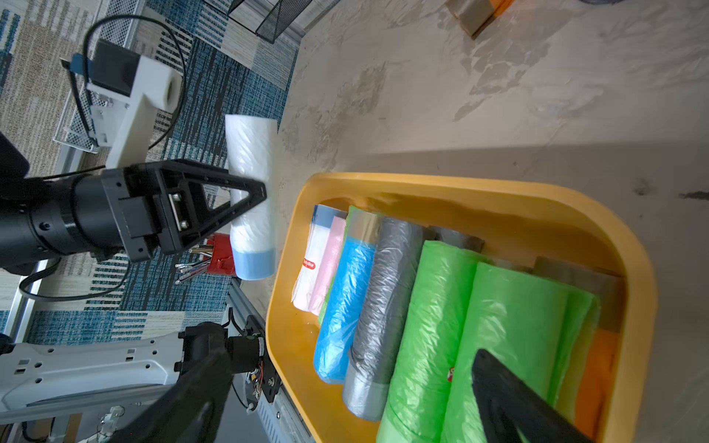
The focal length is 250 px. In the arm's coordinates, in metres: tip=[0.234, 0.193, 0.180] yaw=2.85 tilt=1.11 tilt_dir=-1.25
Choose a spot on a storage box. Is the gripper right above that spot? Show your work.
Storage box: pixel (530, 220)
Going straight down, the gripper lands at: (463, 347)
Gap right in the picture ~ 0.038 m
Gap up in the picture ~ 0.079 m
Picture right, in the arm's axes = (cos(yaw), sin(yaw)) = (cos(2.85), sin(2.85)) = (-0.958, 0.287)
Picture up, in the arm's axes = (-sin(yaw), cos(yaw)) = (-0.287, -0.958)
Move = gap right * picture right + gap up * picture up = 0.038 * (-0.958, 0.287) + 0.079 * (-0.287, -0.958) = (-0.059, -0.065) m
Target = tip + move = (0.234, 0.193) + (-0.059, -0.065) = (0.175, 0.128) m
Length of the move = sqrt((-0.059)**2 + (-0.065)**2) = 0.088 m
Lined up (within 0.02 m)? 0.088 >= 0.02, so no
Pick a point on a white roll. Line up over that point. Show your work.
White roll: pixel (252, 133)
Going straight down, the gripper lands at: (463, 347)
Gap right in the picture ~ -0.108 m
Gap up in the picture ~ 0.154 m
Picture right, in the arm's axes = (cos(yaw), sin(yaw)) = (cos(2.85), sin(2.85)) = (-0.958, 0.287)
Picture up, in the arm's axes = (-sin(yaw), cos(yaw)) = (-0.287, -0.958)
Move = gap right * picture right + gap up * picture up = -0.108 * (-0.958, 0.287) + 0.154 * (-0.287, -0.958) = (0.059, -0.179) m
Target = tip + move = (0.234, 0.193) + (0.059, -0.179) = (0.293, 0.014) m
Length of the move = sqrt(0.059**2 + (-0.179)**2) = 0.188 m
Lined up before the move (within 0.02 m)? 0.188 >= 0.02, so no
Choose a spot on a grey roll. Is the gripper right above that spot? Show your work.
Grey roll: pixel (402, 236)
Going straight down, the gripper lands at: (463, 347)
Gap right in the picture ~ -0.035 m
Gap up in the picture ~ 0.073 m
Picture right, in the arm's axes = (cos(yaw), sin(yaw)) = (cos(2.85), sin(2.85)) = (-0.958, 0.287)
Picture up, in the arm's axes = (-sin(yaw), cos(yaw)) = (-0.287, -0.958)
Move = gap right * picture right + gap up * picture up = -0.035 * (-0.958, 0.287) + 0.073 * (-0.287, -0.958) = (0.013, -0.080) m
Target = tip + move = (0.234, 0.193) + (0.013, -0.080) = (0.247, 0.113) m
Length of the move = sqrt(0.013**2 + (-0.080)**2) = 0.081 m
Lined up (within 0.02 m)? 0.081 >= 0.02, so no
